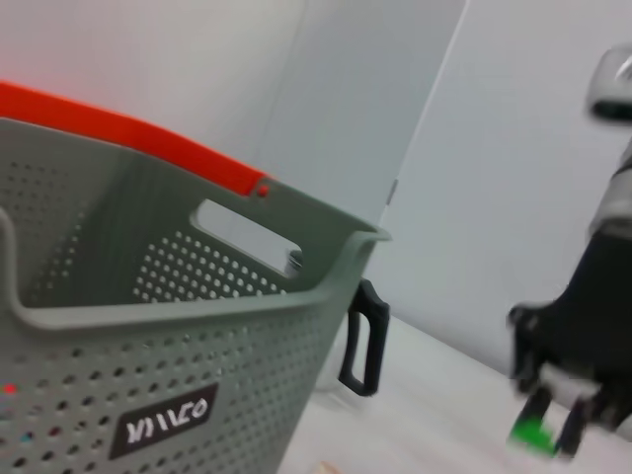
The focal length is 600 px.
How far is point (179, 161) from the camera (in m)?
0.493
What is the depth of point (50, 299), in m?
0.489
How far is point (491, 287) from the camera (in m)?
0.909
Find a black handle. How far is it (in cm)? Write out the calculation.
Pixel: (367, 303)
Edge pixels: (356, 393), (373, 288)
Span in the image = sqrt((373 - 356)^2 + (393 - 288)^2) = 106 px
Physical span: about 10.2 cm
Depth = focal length * physical span / span in the image = 600 * 10.2 / 106 = 57.7 cm
